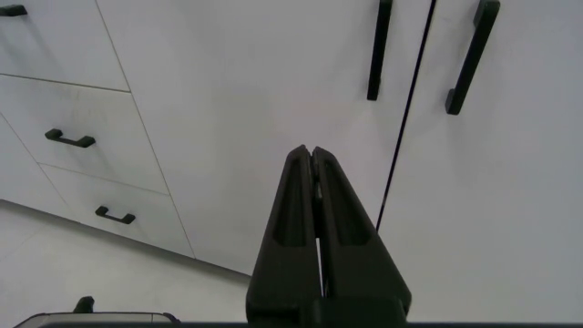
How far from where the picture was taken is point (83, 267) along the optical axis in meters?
0.811

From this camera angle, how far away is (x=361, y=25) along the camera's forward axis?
11.15 inches

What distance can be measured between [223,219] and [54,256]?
2.063 feet

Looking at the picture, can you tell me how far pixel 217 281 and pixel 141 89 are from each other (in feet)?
1.707

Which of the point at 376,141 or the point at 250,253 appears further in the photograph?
the point at 250,253

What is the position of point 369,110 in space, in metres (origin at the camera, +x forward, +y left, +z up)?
(0.338, -0.088, 0.063)

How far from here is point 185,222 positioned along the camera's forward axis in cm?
62.1

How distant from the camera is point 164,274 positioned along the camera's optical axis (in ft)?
2.553

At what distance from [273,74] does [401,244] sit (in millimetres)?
313

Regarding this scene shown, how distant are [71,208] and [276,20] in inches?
30.53

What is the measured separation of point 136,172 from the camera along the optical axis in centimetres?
56.3

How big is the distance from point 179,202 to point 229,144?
216 millimetres

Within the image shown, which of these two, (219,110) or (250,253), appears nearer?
(219,110)

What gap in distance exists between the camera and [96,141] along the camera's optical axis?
0.545 m

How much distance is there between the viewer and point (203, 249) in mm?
667

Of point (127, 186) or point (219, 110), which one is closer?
point (219, 110)

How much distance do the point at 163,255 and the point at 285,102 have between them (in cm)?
65.2

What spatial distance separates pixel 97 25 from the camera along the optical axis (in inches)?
14.85

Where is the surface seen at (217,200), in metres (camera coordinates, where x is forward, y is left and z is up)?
(0.534, 0.132, -0.061)

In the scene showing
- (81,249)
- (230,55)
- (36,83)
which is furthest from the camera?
(81,249)

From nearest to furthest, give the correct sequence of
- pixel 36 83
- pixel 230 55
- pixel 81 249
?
pixel 230 55, pixel 36 83, pixel 81 249

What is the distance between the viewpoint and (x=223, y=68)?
1.174 feet

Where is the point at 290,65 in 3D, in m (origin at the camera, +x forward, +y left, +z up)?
(0.330, 0.001, 0.113)
